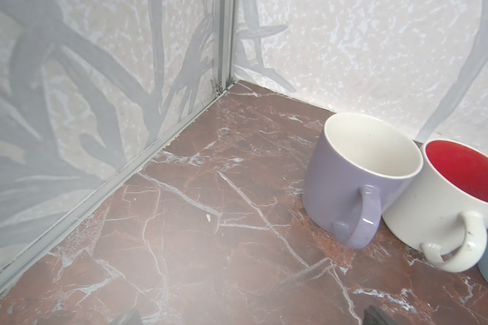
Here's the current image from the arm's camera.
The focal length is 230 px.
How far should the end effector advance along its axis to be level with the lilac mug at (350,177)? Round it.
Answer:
10 cm
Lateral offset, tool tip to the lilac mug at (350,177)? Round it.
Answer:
Right 8 cm
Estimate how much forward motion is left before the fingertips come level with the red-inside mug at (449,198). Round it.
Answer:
10 cm
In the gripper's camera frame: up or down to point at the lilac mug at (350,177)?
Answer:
Up
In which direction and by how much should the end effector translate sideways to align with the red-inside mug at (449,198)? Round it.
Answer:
Right 17 cm
